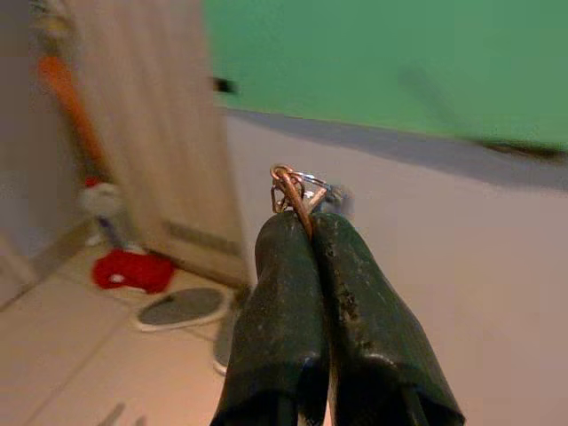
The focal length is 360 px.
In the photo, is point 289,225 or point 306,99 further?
point 306,99

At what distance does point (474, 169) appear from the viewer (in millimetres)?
387

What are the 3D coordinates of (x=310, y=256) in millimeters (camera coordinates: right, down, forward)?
(6, 10, 74)

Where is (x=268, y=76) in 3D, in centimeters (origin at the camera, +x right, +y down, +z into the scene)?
(-1.6, -16.1, 44.0)

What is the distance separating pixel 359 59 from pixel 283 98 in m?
0.110

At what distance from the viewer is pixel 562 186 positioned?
35.4 cm

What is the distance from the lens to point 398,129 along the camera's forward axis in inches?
15.58

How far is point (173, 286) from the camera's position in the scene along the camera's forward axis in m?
1.062

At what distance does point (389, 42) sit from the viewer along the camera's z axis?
351mm

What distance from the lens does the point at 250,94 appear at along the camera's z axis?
18.42 inches

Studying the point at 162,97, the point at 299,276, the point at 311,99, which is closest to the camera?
the point at 299,276

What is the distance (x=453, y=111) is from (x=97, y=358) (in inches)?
38.67

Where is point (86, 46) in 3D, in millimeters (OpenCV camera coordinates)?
(-436, -361, 801)

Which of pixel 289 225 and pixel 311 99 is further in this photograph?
pixel 311 99

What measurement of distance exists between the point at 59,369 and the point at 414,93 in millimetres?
1030

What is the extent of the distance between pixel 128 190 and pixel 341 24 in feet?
2.609

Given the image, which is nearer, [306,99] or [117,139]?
[306,99]

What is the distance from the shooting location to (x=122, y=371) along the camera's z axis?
0.886 meters

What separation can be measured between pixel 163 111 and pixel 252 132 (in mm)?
371

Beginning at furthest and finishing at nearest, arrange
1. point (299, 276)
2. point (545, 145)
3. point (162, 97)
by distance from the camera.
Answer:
point (162, 97) > point (545, 145) > point (299, 276)

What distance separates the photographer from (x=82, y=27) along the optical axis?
781 mm

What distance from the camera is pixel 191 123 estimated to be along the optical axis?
2.525 ft

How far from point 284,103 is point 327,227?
15.42 inches
